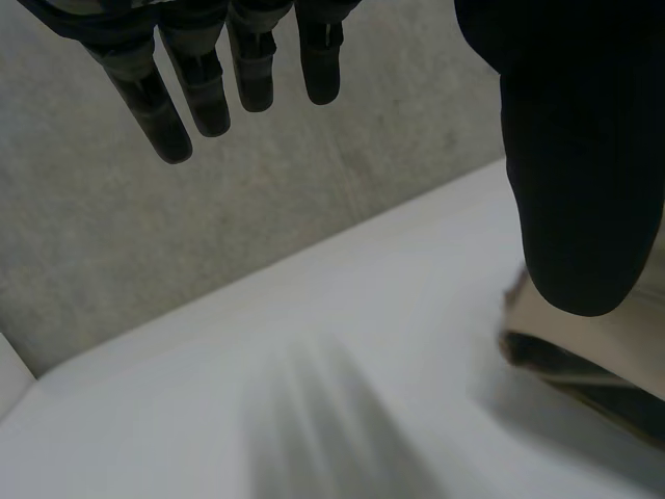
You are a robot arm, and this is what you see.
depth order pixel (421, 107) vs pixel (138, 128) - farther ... pixel (421, 107)
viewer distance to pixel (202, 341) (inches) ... 19.1
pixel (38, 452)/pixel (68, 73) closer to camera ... pixel (38, 452)
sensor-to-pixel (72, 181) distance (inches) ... 23.2
